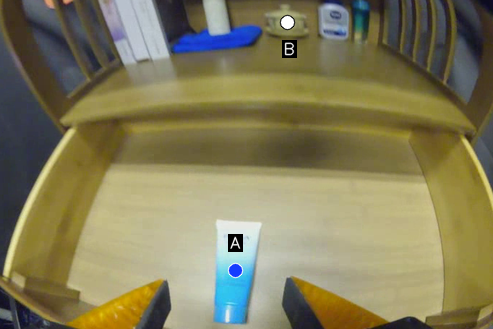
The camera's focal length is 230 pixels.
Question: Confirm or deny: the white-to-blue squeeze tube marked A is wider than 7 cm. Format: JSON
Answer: {"estimate": false}

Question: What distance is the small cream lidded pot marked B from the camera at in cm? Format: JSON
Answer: {"estimate_cm": 30}

